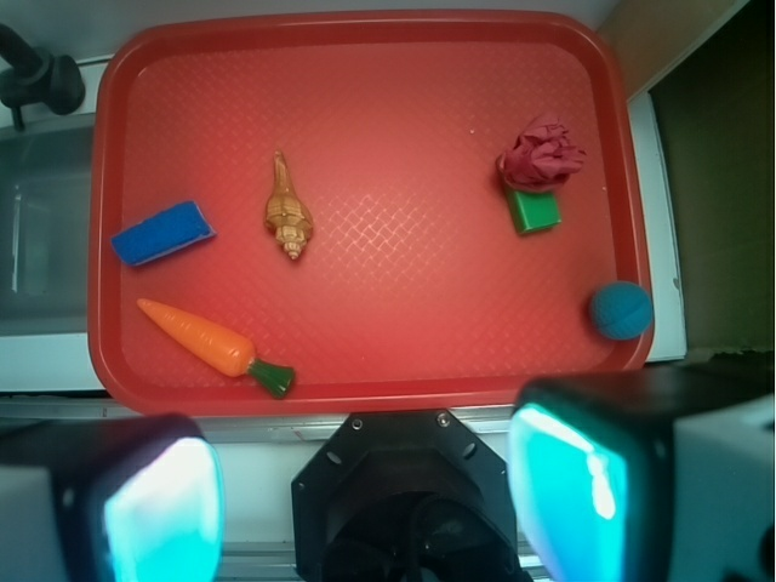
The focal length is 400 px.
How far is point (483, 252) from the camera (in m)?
0.29
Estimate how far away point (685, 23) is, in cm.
22.6
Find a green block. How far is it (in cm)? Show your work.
Pixel: (535, 211)
Opposite edges: (513, 213), (557, 202)
Apparent size = sqrt((557 - 513)^2 + (213 - 202)^2) = 45 px
Physical size: about 3.3 cm
Distance = focal length * physical size / apparent size = 400 * 3.3 / 45 = 29.3 cm
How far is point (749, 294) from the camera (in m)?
0.24
